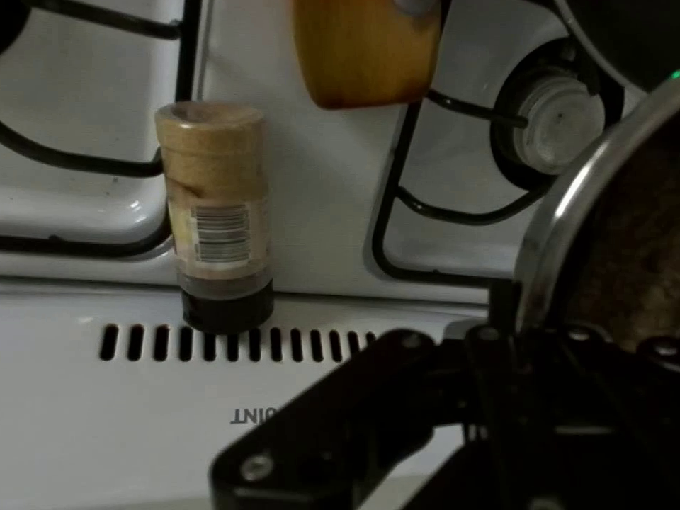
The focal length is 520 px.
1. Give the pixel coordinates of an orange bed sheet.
I can't spot any orange bed sheet.
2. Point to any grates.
x=56, y=246
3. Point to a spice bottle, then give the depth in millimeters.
x=219, y=213, 219 mm
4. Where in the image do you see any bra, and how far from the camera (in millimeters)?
I can't see the bra here.
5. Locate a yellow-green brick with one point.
I can't answer that: there isn't a yellow-green brick in the photo.
